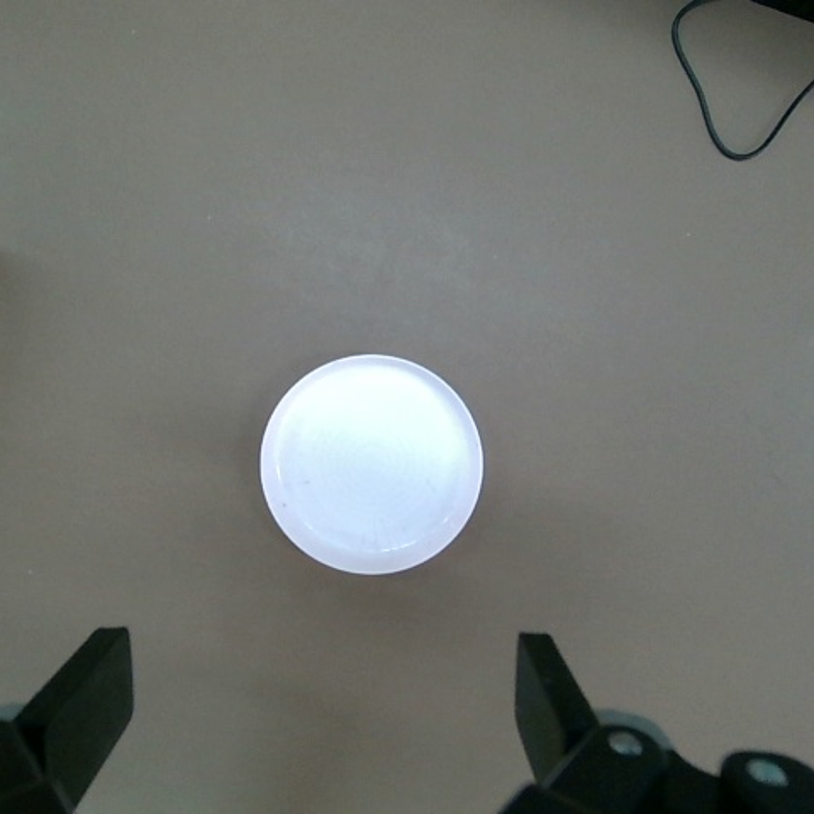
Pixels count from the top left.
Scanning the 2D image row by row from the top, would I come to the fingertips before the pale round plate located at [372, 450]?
No.
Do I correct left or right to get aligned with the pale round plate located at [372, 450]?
Right.
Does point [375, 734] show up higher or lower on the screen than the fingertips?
Lower.
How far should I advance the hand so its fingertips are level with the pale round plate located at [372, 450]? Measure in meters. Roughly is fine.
0.40 meters.
